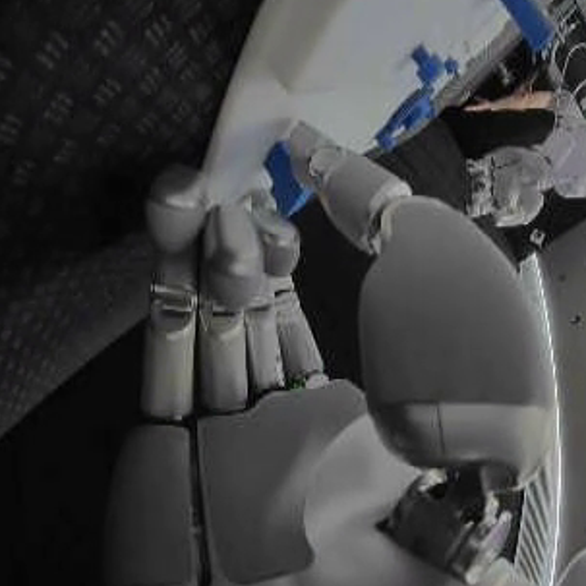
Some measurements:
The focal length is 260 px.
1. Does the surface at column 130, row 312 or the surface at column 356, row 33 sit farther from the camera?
The surface at column 130, row 312.
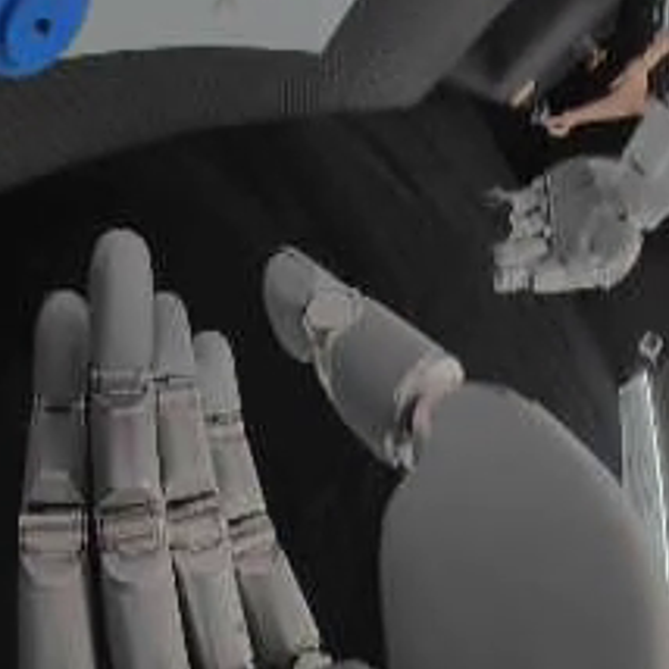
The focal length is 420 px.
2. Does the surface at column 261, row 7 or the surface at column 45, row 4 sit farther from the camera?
The surface at column 261, row 7.
